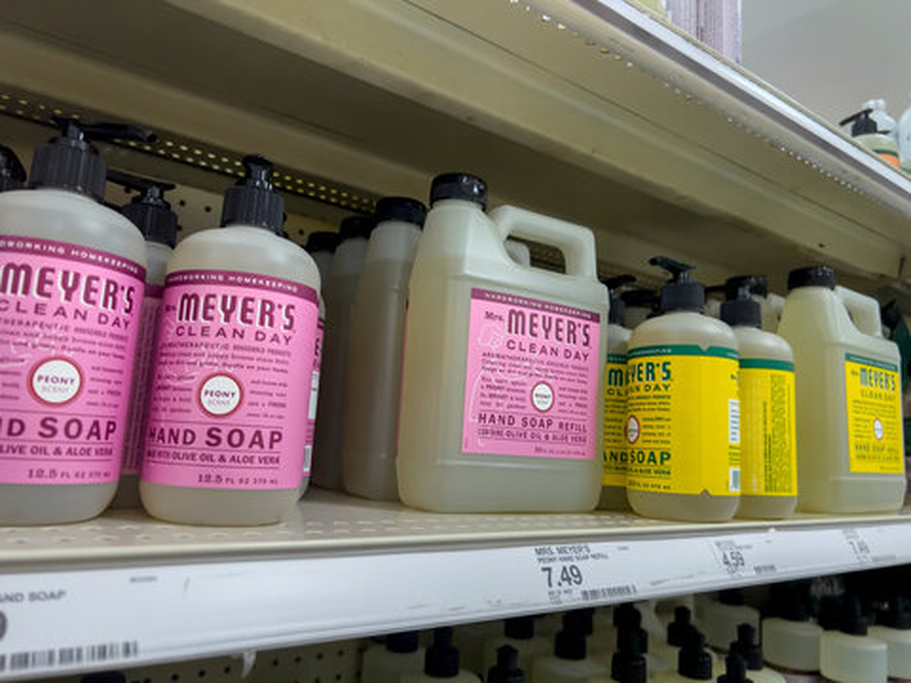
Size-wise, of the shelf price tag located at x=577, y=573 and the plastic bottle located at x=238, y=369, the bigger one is the plastic bottle.
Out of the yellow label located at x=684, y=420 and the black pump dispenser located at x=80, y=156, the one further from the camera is the yellow label.
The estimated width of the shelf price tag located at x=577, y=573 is 3 centimetres.
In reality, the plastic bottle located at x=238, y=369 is 8 centimetres wide.
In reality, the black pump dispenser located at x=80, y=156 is 5 centimetres wide.
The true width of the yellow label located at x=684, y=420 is 10 centimetres.
